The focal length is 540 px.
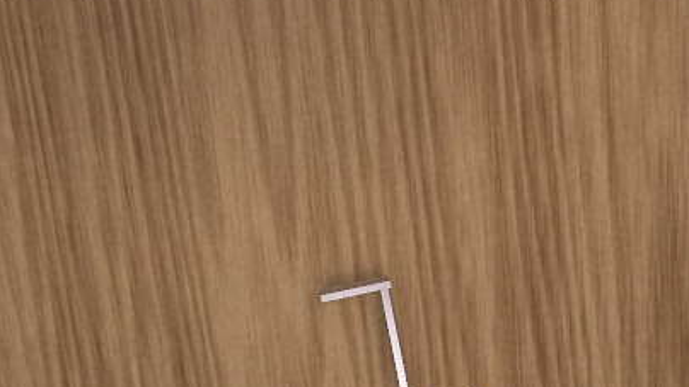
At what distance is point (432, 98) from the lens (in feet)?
0.59

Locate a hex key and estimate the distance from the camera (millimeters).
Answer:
[393,343], 191 millimeters

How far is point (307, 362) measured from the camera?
0.636ft

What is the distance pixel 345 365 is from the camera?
0.20m

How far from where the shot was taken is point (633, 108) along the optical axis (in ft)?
0.61

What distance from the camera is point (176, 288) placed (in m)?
0.18

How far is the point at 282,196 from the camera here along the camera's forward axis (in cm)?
18.0

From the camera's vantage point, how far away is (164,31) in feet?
0.54

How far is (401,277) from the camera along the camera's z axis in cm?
19.1
